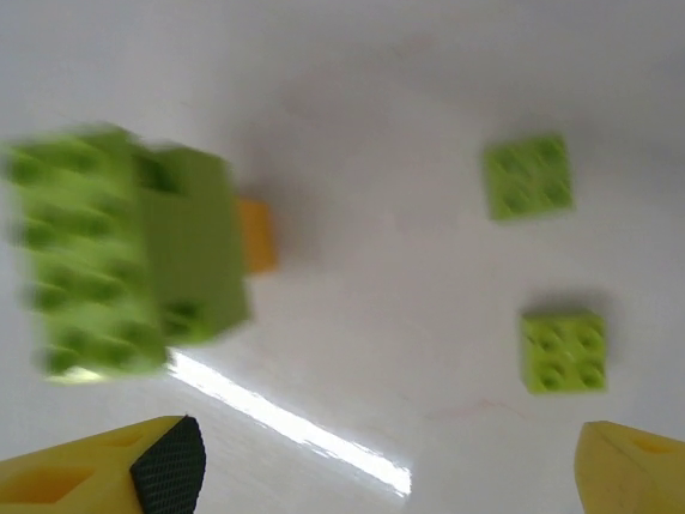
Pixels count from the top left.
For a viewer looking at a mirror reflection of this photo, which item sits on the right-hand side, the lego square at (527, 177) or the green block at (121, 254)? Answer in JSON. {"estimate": "the green block"}
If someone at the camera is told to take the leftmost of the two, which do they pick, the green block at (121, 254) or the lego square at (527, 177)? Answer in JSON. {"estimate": "the green block"}
